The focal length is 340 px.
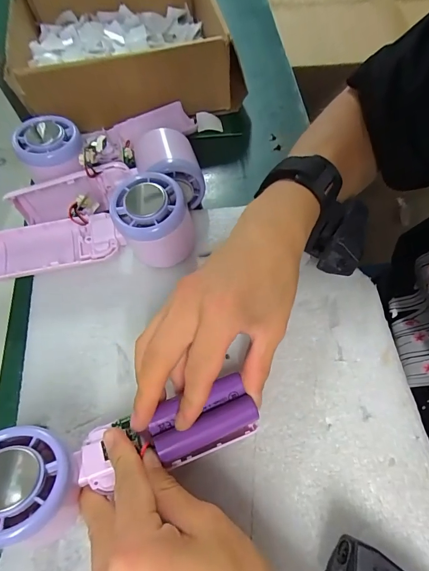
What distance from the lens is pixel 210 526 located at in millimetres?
154

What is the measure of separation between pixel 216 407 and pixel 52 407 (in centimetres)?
12.1

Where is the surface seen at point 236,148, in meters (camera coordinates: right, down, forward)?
(0.026, -0.146, 0.389)

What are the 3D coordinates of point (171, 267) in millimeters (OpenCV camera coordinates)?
(-35, -13, 300)

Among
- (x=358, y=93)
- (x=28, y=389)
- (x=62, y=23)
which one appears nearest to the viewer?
(x=28, y=389)

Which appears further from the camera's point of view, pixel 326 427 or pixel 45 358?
pixel 45 358

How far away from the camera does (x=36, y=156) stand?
31.4cm

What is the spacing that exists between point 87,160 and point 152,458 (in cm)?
23.3

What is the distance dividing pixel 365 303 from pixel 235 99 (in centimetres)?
27.2

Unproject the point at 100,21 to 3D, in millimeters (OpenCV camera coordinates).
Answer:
(-134, -314, 461)

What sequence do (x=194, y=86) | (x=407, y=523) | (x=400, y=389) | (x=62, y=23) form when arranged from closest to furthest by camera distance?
(x=407, y=523)
(x=400, y=389)
(x=194, y=86)
(x=62, y=23)

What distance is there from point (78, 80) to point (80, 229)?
0.152 metres

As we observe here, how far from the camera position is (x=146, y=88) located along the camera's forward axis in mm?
378

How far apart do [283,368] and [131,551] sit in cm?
15.1

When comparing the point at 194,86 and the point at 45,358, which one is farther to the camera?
the point at 194,86

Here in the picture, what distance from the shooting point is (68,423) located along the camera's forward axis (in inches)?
9.48

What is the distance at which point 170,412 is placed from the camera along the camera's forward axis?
0.702 ft

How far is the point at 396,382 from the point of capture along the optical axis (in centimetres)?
23.5

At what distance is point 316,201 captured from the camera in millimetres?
246

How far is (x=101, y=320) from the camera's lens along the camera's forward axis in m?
0.282

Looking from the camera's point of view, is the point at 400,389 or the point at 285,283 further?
the point at 400,389

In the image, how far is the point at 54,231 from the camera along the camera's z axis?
0.302m

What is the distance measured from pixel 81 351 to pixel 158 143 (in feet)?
0.636
